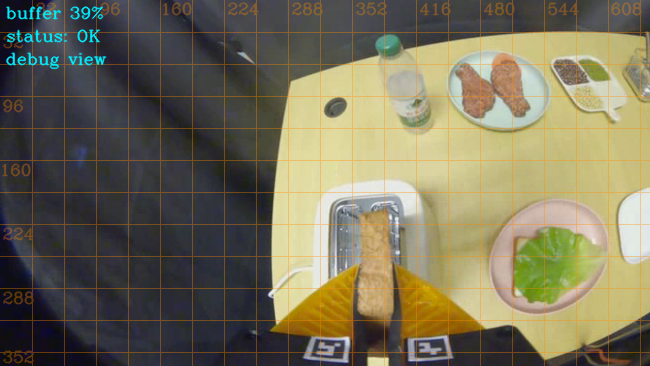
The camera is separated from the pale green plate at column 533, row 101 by 34.2 centimeters.
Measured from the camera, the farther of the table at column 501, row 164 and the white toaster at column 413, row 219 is the table.
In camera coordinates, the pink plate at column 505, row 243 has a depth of 30.3 centimeters.
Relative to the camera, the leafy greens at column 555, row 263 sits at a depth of 24.0 centimeters.
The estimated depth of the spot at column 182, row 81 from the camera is 55.8 centimeters.
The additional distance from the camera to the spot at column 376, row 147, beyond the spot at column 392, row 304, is 39.7 centimeters.
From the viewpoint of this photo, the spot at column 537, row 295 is 23.6 centimeters away.
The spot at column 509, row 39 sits 41.2 centimeters from the camera.
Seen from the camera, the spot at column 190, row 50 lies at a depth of 53.5 centimeters.
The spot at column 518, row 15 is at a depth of 41.7 centimeters.
